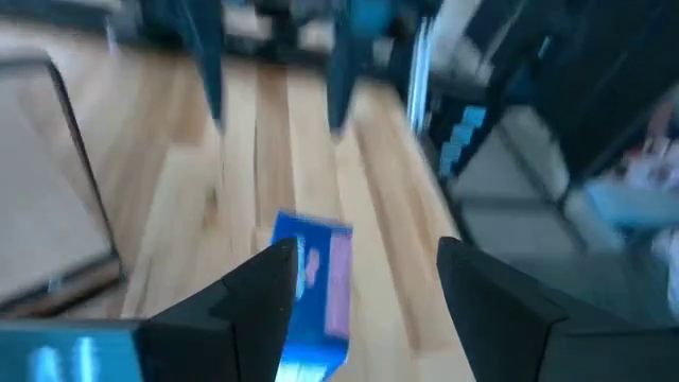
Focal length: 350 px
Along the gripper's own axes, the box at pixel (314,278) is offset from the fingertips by 0.9 in to the left, 1.5 in down and 1.7 in forward.
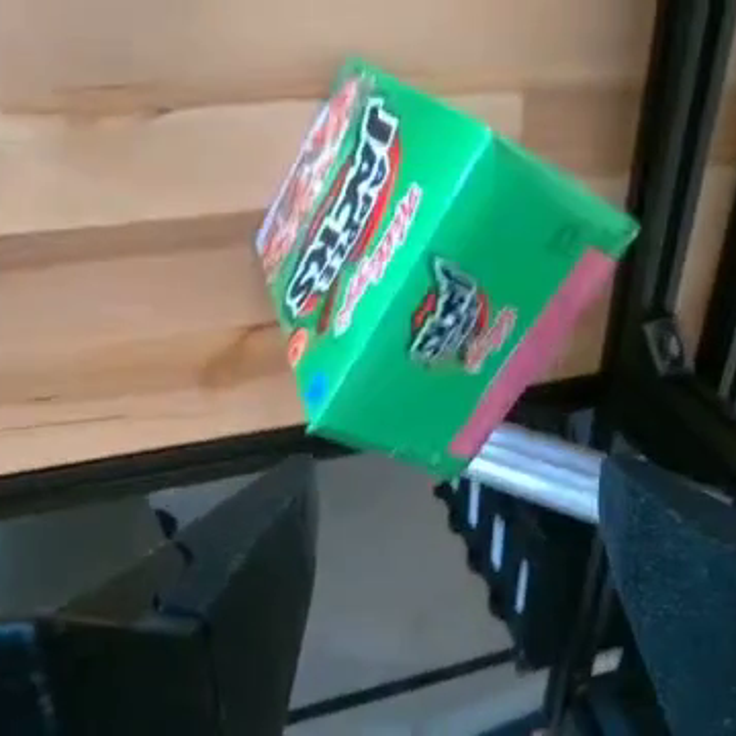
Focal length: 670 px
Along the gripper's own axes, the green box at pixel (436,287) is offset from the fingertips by 0.2 in to the left, 0.9 in up and 1.7 in forward.
